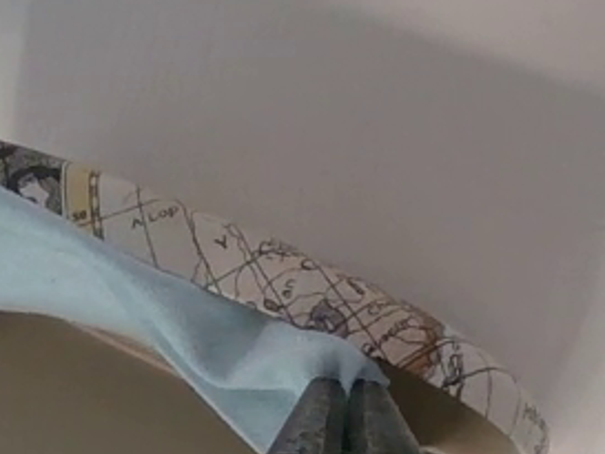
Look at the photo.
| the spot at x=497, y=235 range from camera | 19cm |
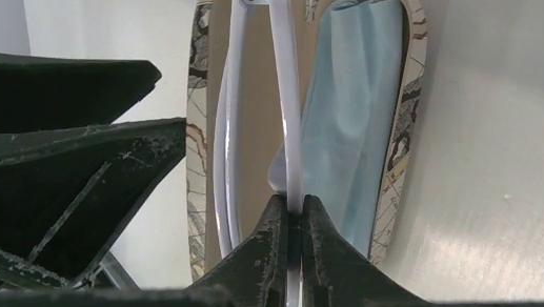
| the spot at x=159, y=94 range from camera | 37cm |
